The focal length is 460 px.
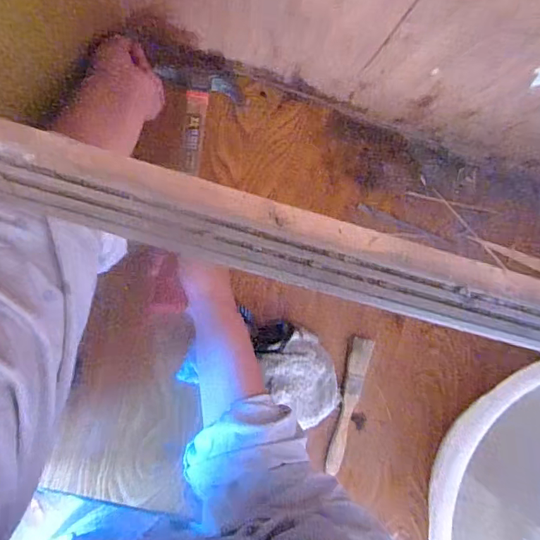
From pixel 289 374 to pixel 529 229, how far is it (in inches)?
15.36

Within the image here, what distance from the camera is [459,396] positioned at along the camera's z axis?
58.9cm

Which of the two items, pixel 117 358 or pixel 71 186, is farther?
pixel 117 358

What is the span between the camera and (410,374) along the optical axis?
1.948 ft

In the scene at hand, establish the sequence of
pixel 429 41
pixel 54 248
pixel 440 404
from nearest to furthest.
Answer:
pixel 54 248
pixel 429 41
pixel 440 404

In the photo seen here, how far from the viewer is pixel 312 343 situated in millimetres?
547

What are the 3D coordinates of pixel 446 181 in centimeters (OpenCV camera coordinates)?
(23.5, -11.8, 62.0)

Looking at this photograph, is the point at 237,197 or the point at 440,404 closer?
the point at 237,197

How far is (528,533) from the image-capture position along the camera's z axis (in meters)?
0.619

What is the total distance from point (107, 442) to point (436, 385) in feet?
1.346

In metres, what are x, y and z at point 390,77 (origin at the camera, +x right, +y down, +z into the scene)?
(0.127, -0.203, 0.491)

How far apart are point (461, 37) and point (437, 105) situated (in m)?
0.126

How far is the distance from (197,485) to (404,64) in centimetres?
45.3

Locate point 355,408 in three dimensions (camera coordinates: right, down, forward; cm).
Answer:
(10.6, 17.2, 57.7)

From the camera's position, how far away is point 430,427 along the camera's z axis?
59.4 cm

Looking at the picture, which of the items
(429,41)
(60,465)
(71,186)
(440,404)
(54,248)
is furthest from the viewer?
(440,404)

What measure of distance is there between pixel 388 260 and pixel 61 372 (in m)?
0.201

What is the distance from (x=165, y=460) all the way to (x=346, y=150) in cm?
43.2

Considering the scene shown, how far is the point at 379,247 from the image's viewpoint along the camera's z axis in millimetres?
252

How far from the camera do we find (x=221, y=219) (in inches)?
9.32

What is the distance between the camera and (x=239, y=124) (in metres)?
0.568

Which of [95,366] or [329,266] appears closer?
[329,266]

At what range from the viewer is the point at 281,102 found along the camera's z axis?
57.4 centimetres
